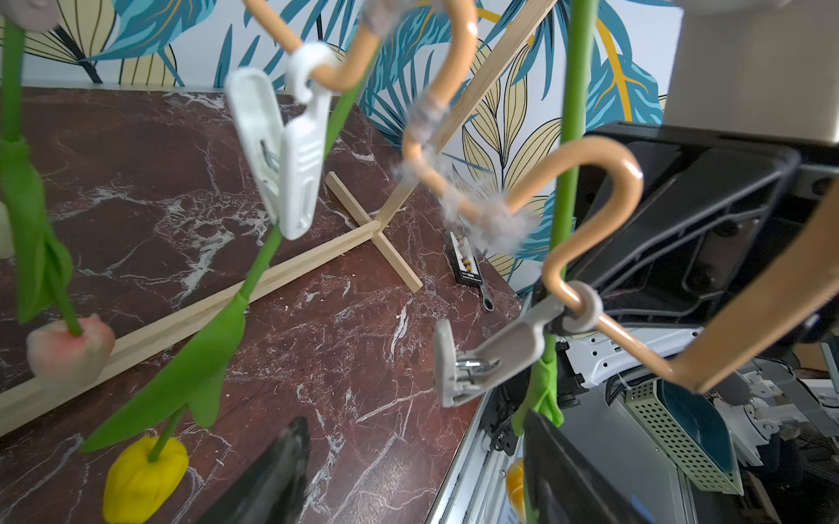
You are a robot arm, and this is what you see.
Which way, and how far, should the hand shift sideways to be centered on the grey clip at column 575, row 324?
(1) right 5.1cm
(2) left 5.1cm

(1)

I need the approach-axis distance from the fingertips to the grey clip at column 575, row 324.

1.5cm

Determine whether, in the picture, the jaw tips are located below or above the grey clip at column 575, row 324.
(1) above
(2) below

(2)

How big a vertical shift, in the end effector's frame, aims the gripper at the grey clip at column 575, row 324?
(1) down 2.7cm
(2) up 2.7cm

(2)

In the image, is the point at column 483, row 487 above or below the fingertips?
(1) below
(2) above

(1)

